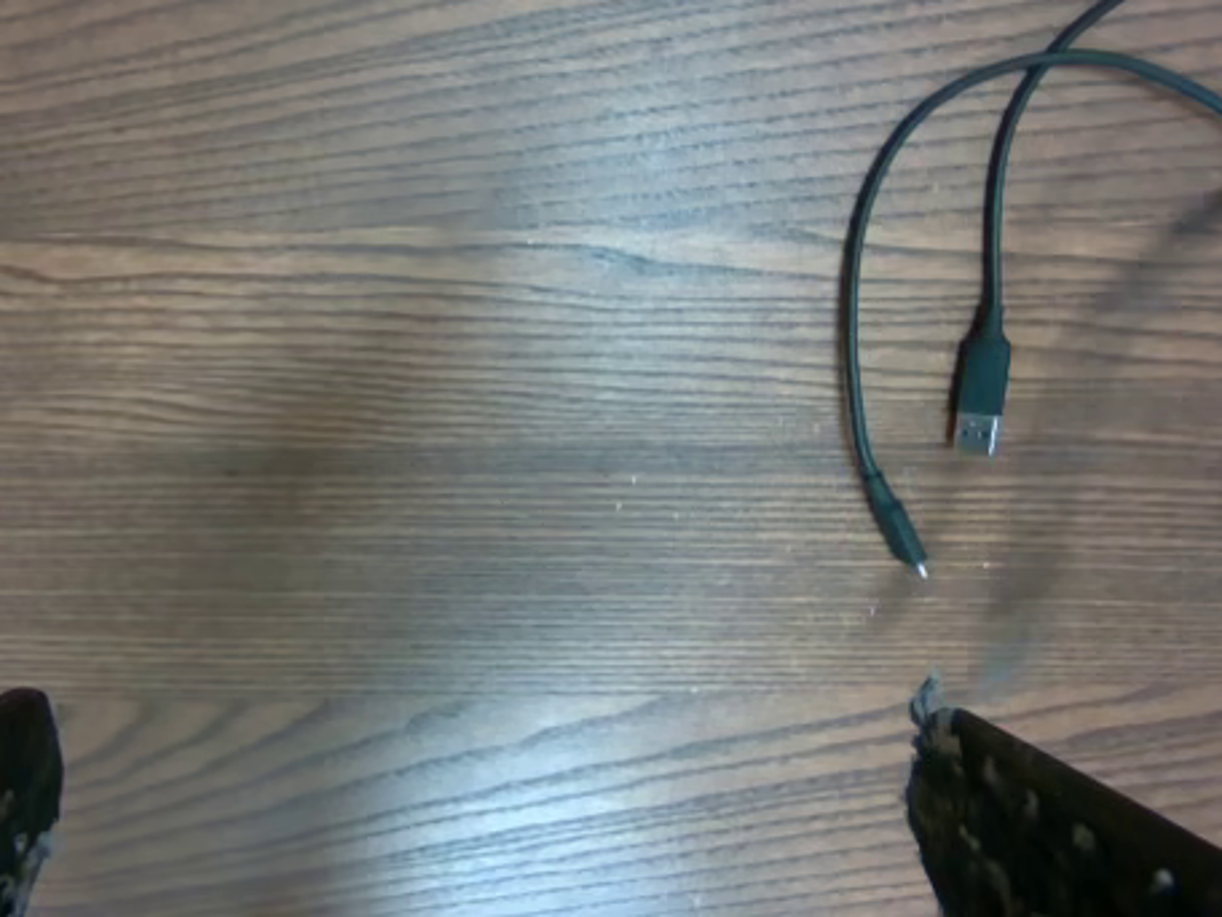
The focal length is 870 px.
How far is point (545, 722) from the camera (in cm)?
31.4
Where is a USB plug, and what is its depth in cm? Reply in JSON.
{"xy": [982, 382], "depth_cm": 29.2}
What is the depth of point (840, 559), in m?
0.306
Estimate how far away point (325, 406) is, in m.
0.298
